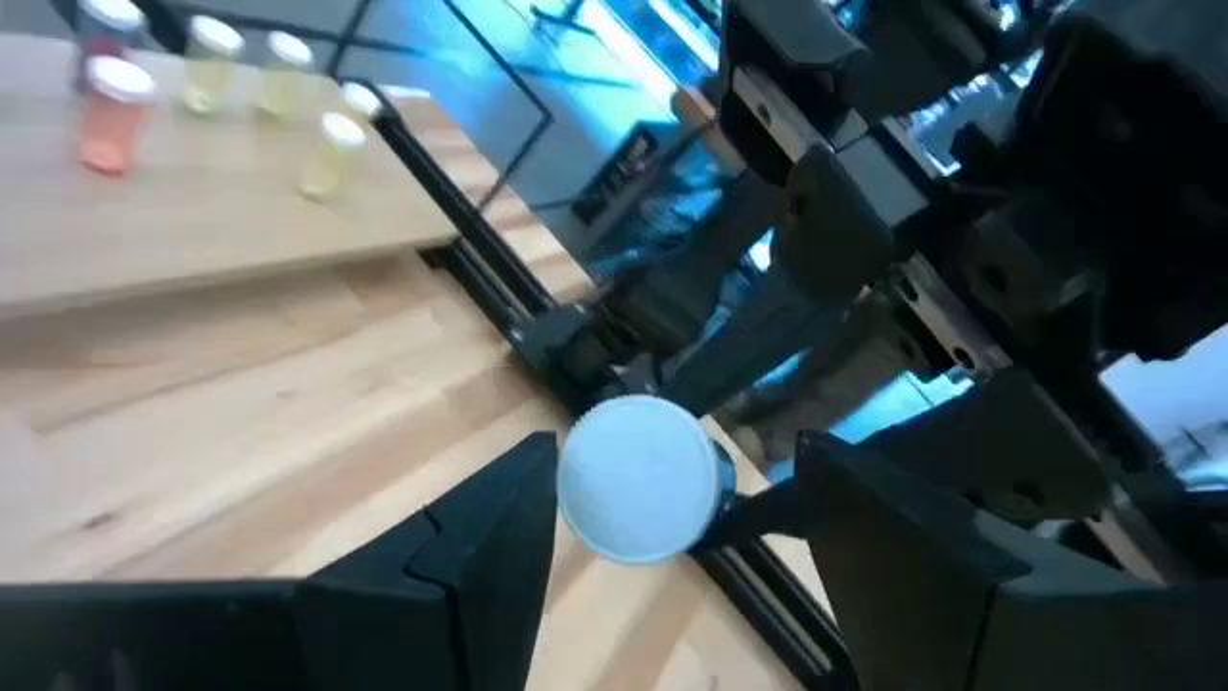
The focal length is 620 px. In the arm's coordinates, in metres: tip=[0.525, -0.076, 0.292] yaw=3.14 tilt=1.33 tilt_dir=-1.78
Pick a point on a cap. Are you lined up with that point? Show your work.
Cap: pixel (637, 459)
Going straight down, the gripper lands: below the image
Offset right in the image ~ -0.012 m
Offset up in the image ~ -0.009 m (as if seen from straight overhead; perspective puts the point's pixel above the landing spot)
Image right, in the arm's axes = (cos(yaw), sin(yaw)) = (cos(3.14), sin(3.14)) = (-1.000, 0.002)
Image up, in the arm's axes = (-sin(yaw), cos(yaw)) = (-0.002, -1.000)
Move = offset right * image right + offset up * image up = -0.012 * (-1.000, 0.002) + (-0.009) * (-0.002, -1.000) = (0.012, 0.009) m
New position = tip + move = (0.525, -0.076) + (0.012, 0.009) = (0.537, -0.067) m
Length of the move = sqrt(0.012**2 + 0.009**2) = 0.015 m
Lined up (within 0.02 m)? 0.015 < 0.02, so yes
